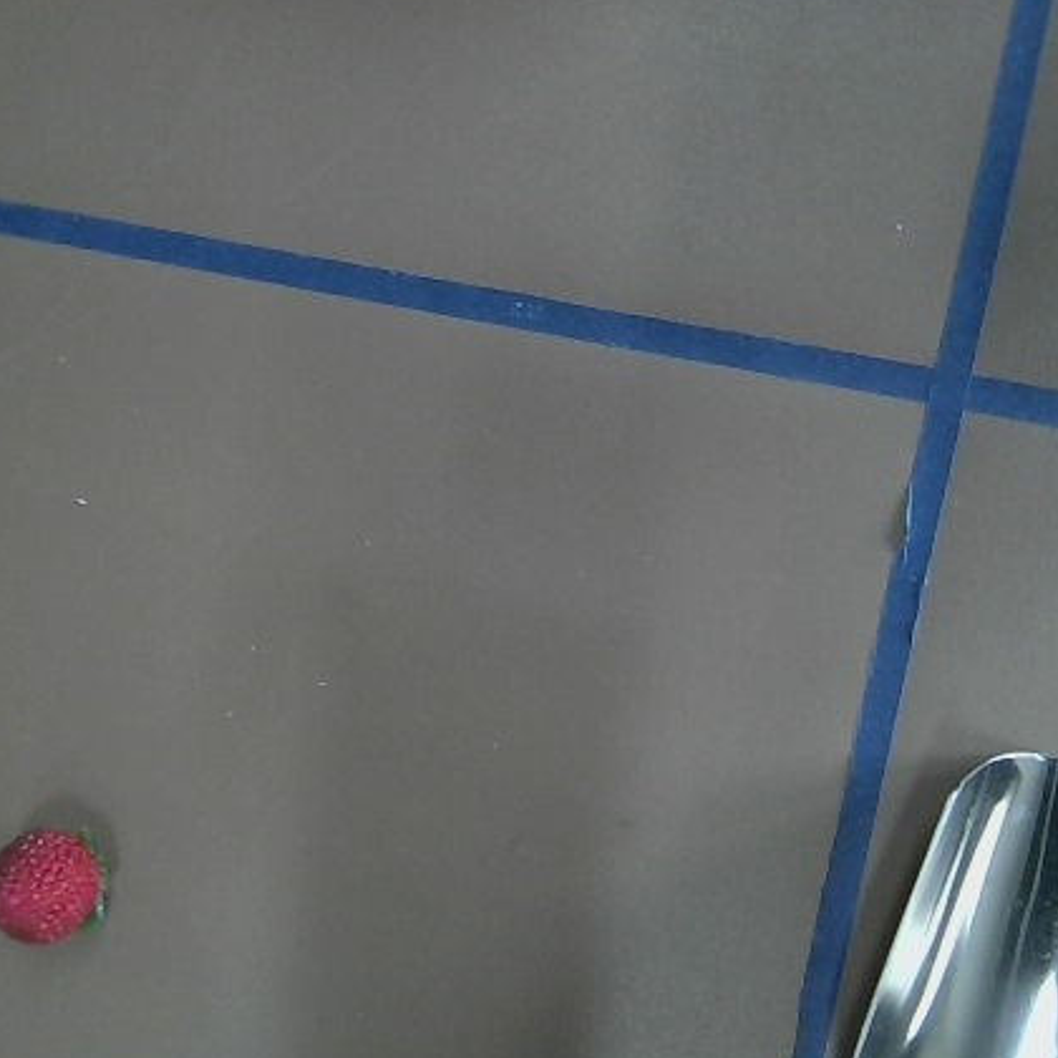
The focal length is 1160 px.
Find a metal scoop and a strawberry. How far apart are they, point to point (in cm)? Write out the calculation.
Metal scoop: pixel (1049, 1036), depth: about 30.0 cm
Strawberry: pixel (46, 877), depth: about 32.8 cm
Difference across the image: about 27.3 cm
Depth difference = 32.8 - 30.0 = 2.8 cm
Total distance = sqrt(difference across the image^2 + depth difference^2) = sqrt(27.3^2 + 2.8^2) = 27.4 cm
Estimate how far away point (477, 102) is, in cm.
33.6
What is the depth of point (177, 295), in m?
0.346
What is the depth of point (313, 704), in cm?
34.3
